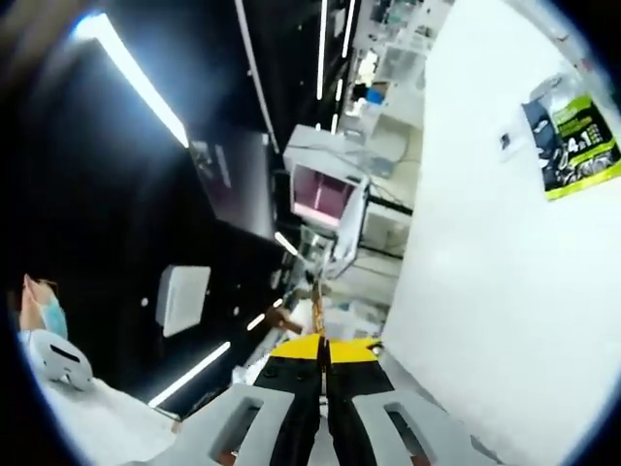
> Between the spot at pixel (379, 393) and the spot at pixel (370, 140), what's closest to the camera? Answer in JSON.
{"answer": "spot at pixel (379, 393)"}
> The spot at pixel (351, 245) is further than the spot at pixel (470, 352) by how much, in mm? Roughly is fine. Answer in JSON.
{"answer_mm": 423}
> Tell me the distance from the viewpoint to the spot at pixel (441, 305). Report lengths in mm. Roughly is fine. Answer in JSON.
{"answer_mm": 269}
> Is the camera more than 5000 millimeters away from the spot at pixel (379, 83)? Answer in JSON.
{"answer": false}
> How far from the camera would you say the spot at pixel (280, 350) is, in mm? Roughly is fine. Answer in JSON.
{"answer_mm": 85}
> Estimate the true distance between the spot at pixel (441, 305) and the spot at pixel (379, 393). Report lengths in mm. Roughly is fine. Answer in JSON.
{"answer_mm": 271}
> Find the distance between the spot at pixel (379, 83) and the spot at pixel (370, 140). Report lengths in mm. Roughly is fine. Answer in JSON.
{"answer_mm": 1145}
